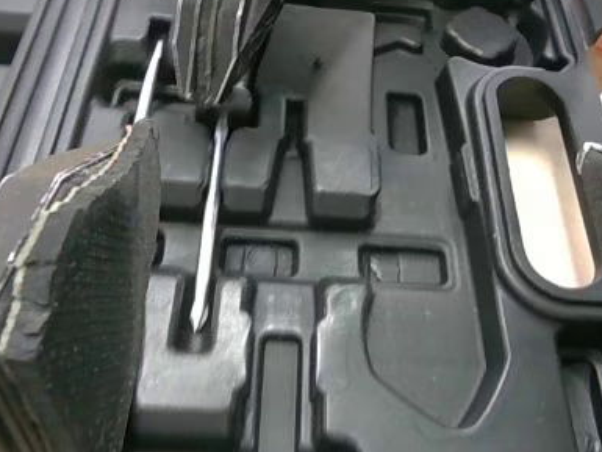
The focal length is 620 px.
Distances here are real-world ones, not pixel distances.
The Euclidean distance from the spot at pixel (332, 75) to the spot at pixel (168, 357) measures 11.5 cm.
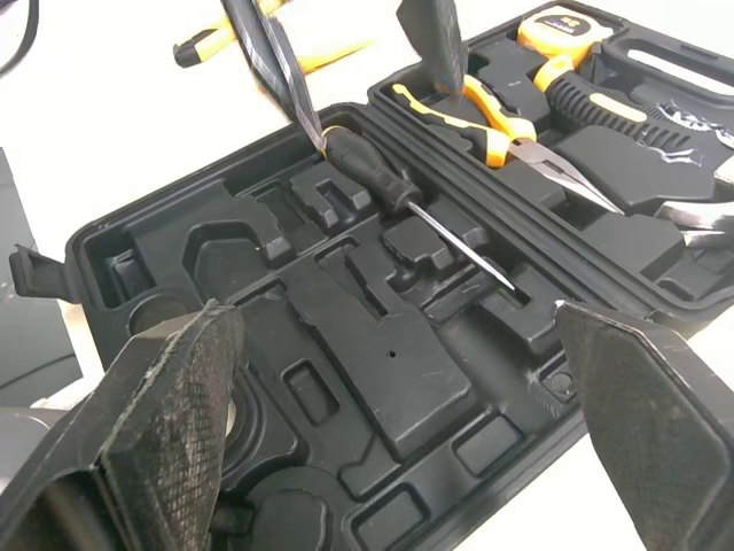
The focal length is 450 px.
The Euclidean distance from the spot at pixel (507, 479) to the spot at pixel (565, 38) measures 28.4 cm.
